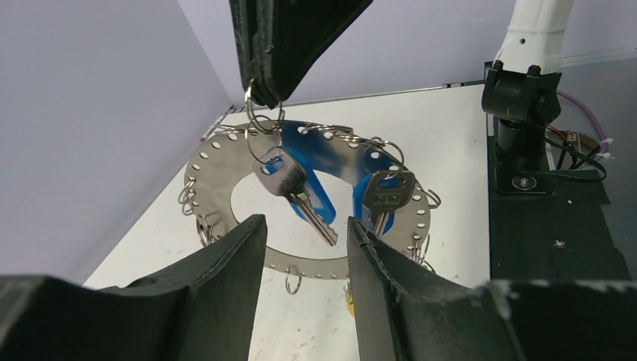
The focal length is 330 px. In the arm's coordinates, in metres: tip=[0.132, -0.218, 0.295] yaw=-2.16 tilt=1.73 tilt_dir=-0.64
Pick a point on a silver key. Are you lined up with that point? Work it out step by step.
Silver key: at (387, 192)
Spot straight below the gripper: below the image
Gap right in the image ~ 0.039 m
Gap up in the image ~ 0.012 m
Image right, in the arm's axes = (cos(yaw), sin(yaw)) = (cos(-2.16), sin(-2.16)) = (-0.556, -0.831)
Image up, in the arm's axes = (-sin(yaw), cos(yaw)) = (0.831, -0.556)
Move = gap right * image right + gap up * image up = 0.039 * (-0.556, -0.831) + 0.012 * (0.831, -0.556) = (-0.012, -0.039) m
New position = tip + move = (0.132, -0.218) + (-0.012, -0.039) = (0.120, -0.257) m
Distance to move = sqrt((-0.012)**2 + (-0.039)**2) = 0.041 m
Lined up (within 0.02 m)? 0.041 >= 0.02, so no
